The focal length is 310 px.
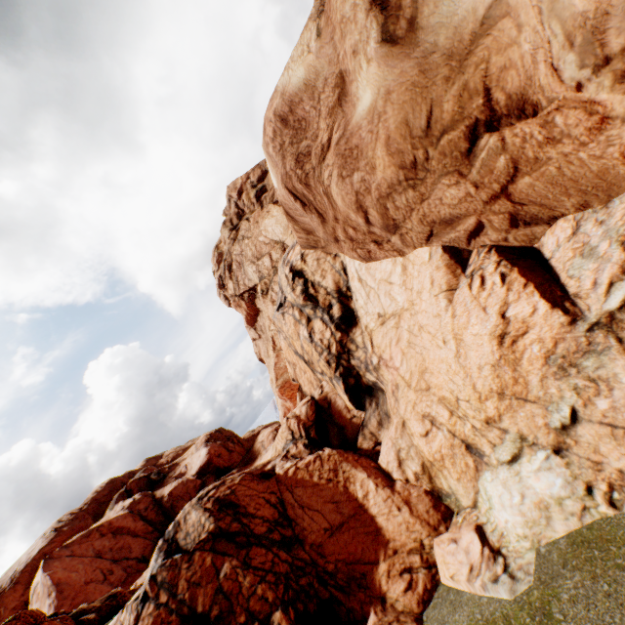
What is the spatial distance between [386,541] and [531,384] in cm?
545

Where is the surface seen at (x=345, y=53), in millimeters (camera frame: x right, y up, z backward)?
(901, 7143, -8609)

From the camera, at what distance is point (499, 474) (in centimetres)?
687

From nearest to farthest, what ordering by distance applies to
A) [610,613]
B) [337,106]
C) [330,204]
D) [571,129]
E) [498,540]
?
[610,613]
[571,129]
[498,540]
[337,106]
[330,204]

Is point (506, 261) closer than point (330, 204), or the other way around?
point (506, 261)

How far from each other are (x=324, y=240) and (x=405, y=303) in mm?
5317

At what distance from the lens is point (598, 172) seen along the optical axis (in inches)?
228

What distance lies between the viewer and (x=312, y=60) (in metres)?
9.78

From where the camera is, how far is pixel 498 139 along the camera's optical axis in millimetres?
6430

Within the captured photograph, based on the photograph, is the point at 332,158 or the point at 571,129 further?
the point at 332,158

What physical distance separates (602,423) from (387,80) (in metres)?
8.65

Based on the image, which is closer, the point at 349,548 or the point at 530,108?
the point at 530,108

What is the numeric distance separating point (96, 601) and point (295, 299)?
14118 mm

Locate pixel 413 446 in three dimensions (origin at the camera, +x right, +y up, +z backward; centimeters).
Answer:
(312, -415, -965)

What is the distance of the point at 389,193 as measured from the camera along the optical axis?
918 cm

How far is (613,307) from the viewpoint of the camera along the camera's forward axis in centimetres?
542

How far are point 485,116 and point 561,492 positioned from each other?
7.46 metres

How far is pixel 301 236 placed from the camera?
15078 mm

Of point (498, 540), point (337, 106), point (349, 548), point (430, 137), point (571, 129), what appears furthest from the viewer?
point (337, 106)

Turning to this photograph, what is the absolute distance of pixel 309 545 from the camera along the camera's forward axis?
8.93 meters

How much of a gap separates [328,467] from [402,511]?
10.1 feet

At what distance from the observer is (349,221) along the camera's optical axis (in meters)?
11.2

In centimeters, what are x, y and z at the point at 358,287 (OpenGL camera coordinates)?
(194, 104, -1309)
